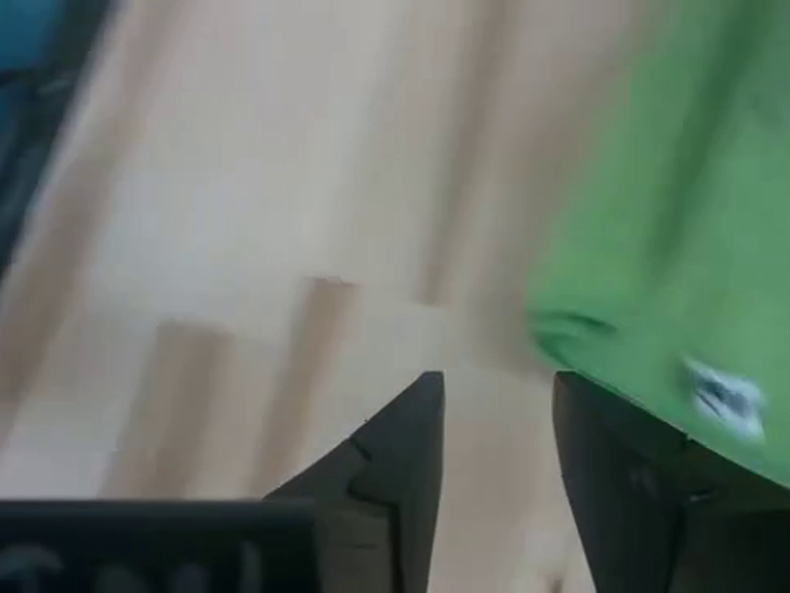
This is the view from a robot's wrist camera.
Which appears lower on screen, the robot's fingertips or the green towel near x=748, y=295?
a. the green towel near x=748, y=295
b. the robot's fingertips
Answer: b.
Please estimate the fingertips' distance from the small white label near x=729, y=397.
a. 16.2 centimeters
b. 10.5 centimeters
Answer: b.
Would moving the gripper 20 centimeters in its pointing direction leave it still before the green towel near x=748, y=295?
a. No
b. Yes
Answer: a.
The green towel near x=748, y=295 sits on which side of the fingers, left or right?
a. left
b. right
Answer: b.
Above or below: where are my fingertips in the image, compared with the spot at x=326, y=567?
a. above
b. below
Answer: a.
